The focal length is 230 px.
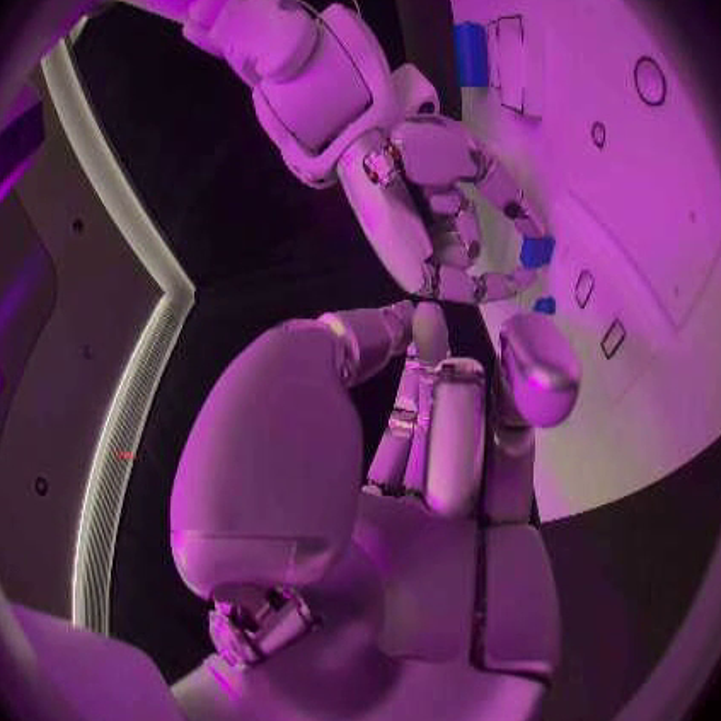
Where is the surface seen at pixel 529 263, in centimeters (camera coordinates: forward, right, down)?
(14.9, 13.5, -6.2)

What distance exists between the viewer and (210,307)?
42.36 inches

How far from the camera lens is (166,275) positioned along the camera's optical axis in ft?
3.319

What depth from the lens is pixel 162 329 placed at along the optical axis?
0.999 m

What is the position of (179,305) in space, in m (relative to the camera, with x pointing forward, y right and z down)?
(1.088, -1.054, -0.257)

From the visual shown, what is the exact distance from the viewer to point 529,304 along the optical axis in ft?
0.679

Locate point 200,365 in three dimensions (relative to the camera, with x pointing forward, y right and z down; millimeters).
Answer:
(940, -759, 19)

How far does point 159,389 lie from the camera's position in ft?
3.221

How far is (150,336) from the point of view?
0.936 meters

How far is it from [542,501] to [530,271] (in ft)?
0.685

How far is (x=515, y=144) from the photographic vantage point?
0.494 feet

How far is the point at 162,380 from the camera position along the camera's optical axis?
3.268 ft

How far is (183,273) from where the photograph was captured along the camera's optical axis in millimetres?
1095
